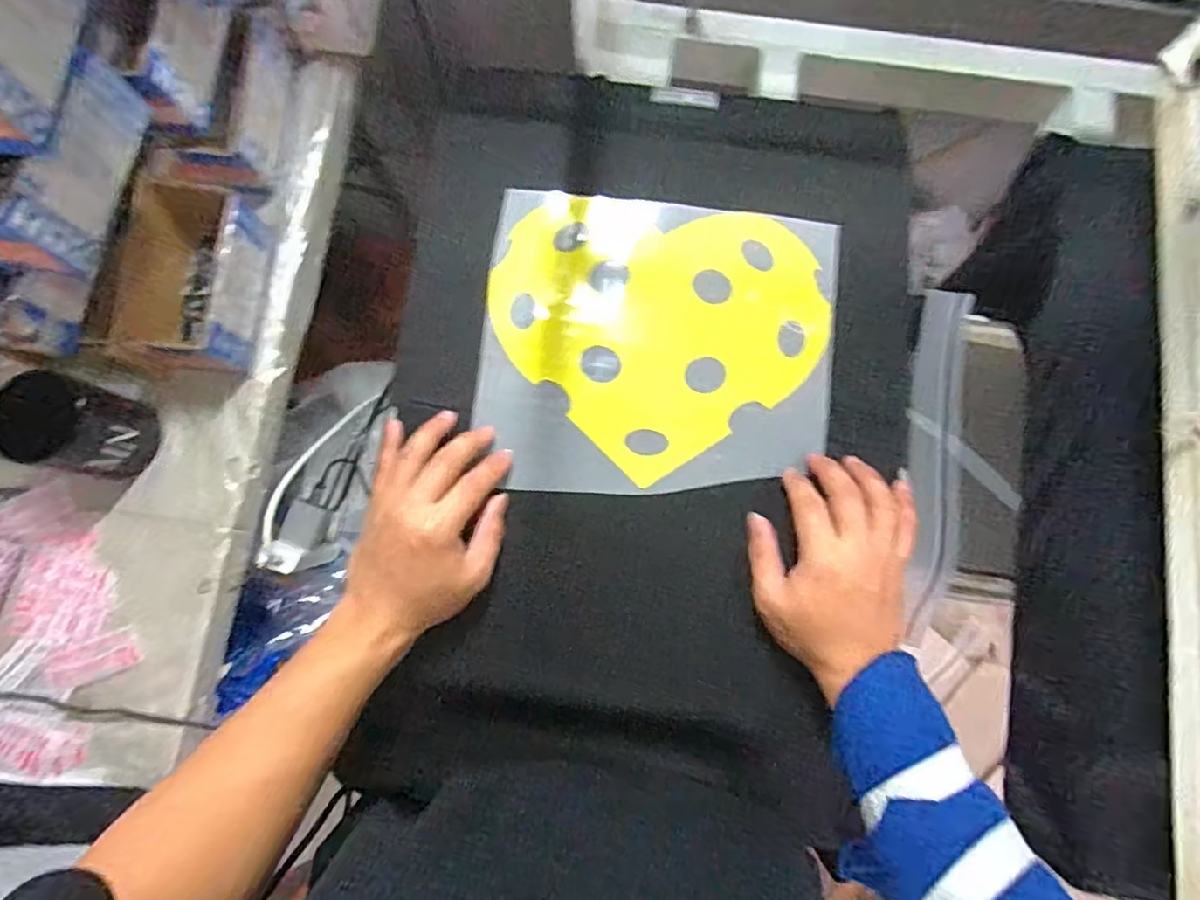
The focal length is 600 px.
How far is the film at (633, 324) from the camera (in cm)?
48.0
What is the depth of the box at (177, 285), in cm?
57.8
